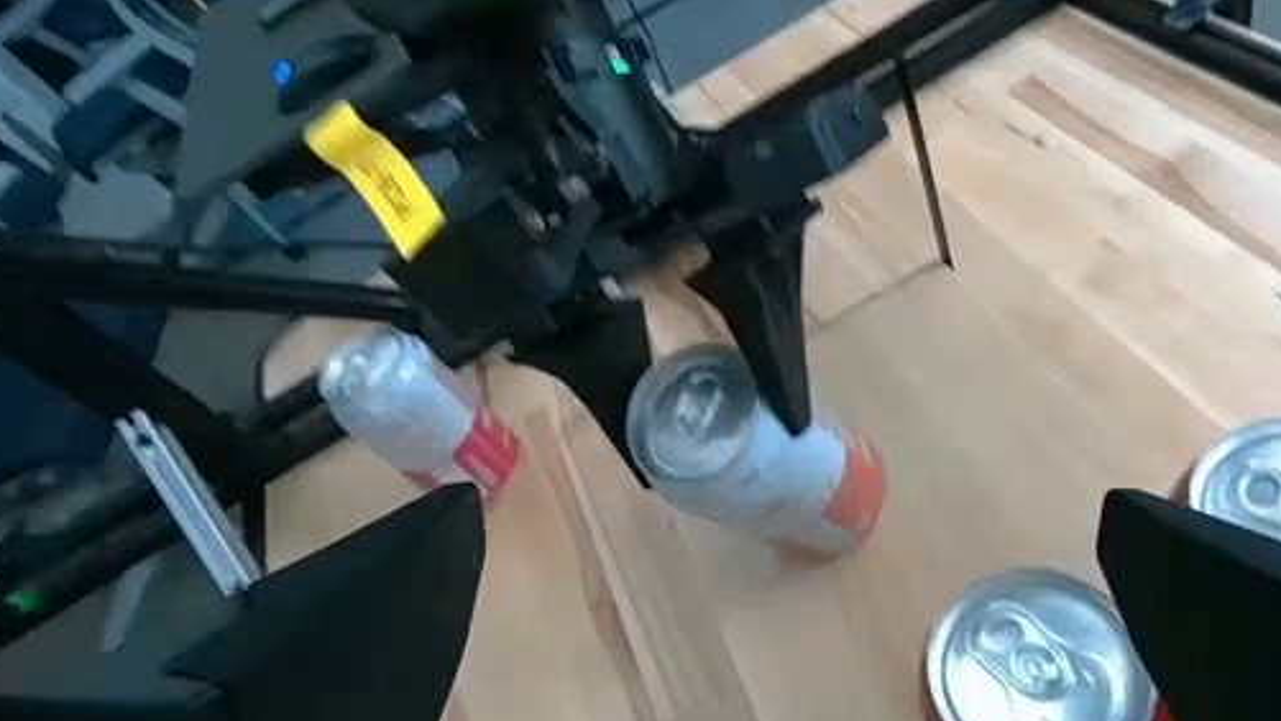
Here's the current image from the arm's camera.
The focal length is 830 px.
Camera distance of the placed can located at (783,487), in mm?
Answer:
That's 299 mm.
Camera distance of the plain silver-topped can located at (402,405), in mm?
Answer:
That's 467 mm.
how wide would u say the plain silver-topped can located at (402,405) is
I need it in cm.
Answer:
Probably around 6.1 cm.
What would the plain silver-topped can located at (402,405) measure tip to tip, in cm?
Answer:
Around 12.8 cm long.
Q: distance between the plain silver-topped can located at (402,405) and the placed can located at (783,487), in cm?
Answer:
They're about 26.6 cm apart.
